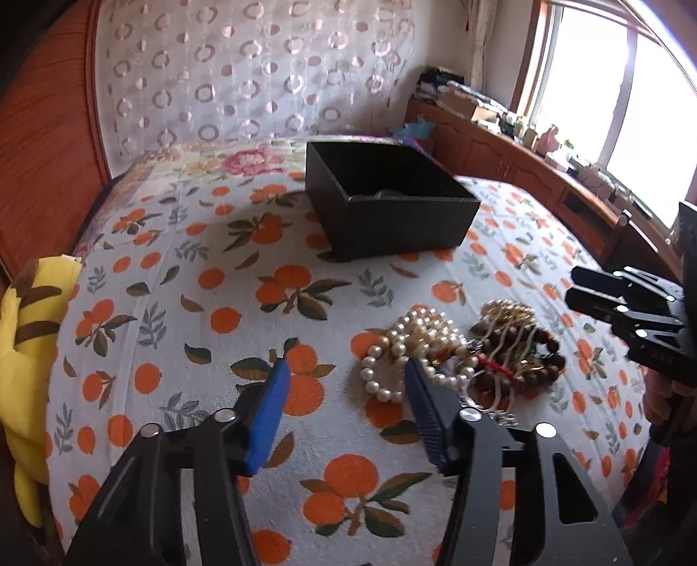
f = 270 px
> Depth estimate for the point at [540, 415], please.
14.1cm
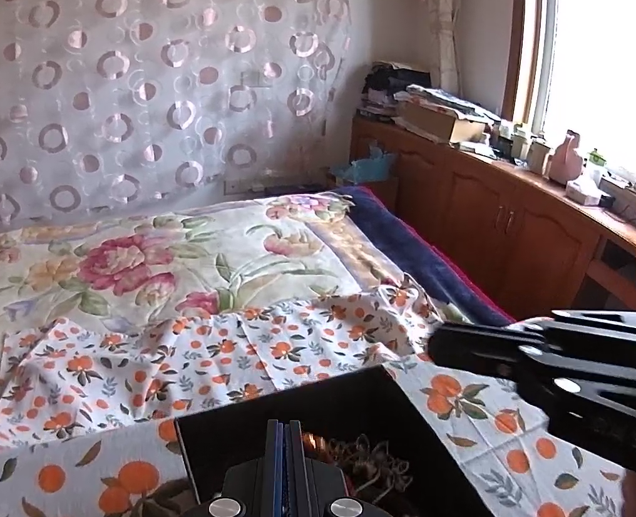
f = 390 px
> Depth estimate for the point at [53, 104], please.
138.3cm
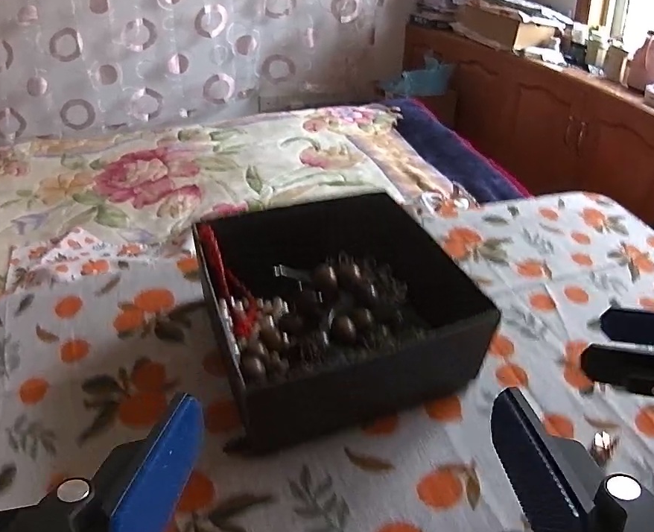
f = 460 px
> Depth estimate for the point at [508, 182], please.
105.6cm
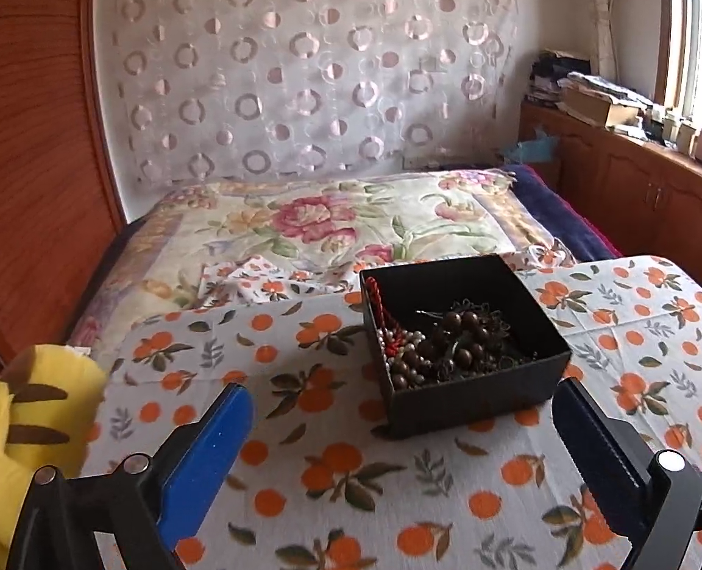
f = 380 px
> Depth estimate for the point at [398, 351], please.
28.2cm
